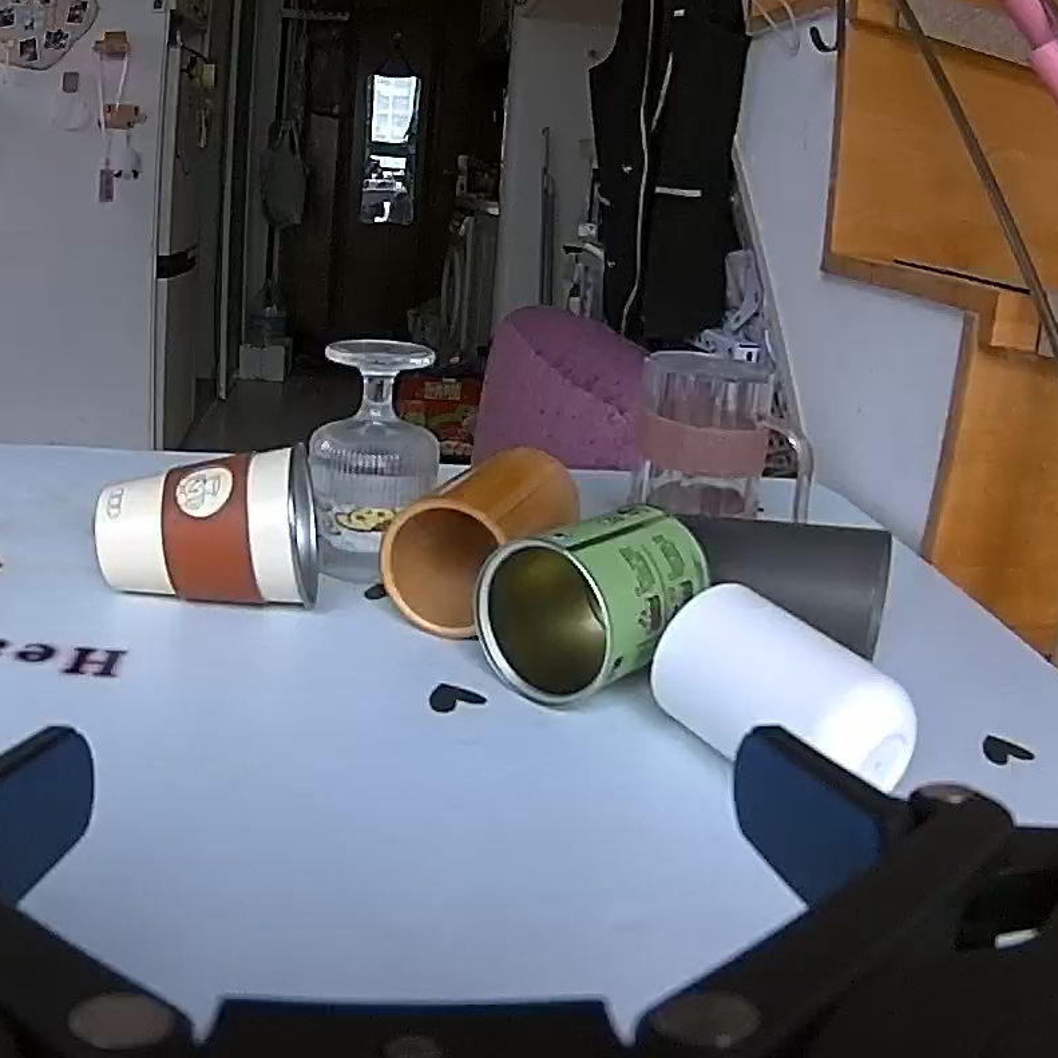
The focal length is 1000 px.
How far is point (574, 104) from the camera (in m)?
2.549
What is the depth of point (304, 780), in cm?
34.9
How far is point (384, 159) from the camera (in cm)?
445.2
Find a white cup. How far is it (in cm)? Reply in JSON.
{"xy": [737, 661], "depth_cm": 35.5}
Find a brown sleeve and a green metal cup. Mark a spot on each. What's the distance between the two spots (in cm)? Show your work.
Brown sleeve: at (202, 553), depth ~ 45.6 cm
Green metal cup: at (559, 631), depth ~ 43.4 cm
Gap in the image plane ~ 16.6 cm
Depth gap = 45.6 - 43.4 = 2.2 cm
Total distance = sqrt(gap in the image plane**2 + depth gap**2) = sqrt(16.6**2 + 2.2**2) = 16.7 cm
